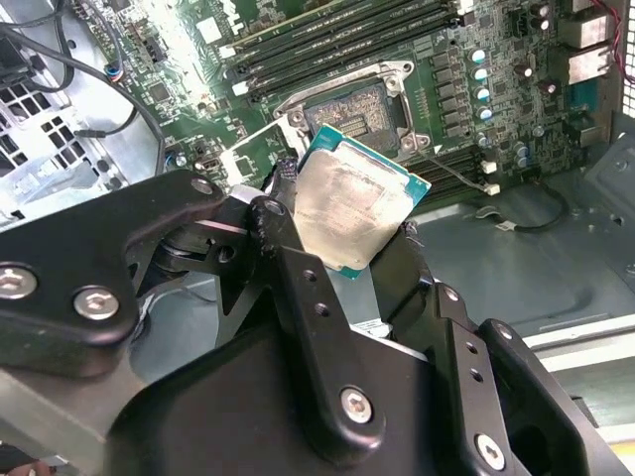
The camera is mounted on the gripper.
[INFO] proximity winner the spot at pixel 48,159 vs the spot at pixel 197,409: The spot at pixel 197,409.
[INFO] the spot at pixel 197,409 to the spot at pixel 247,236 dist: 2 inches.
[INFO] foreground pick, the spot at pixel 247,236 vs the spot at pixel 261,111: The spot at pixel 247,236.
[INFO] range to the spot at pixel 259,57: 10 inches.
[INFO] nearer item, the spot at pixel 353,384 vs the spot at pixel 210,141: The spot at pixel 353,384.
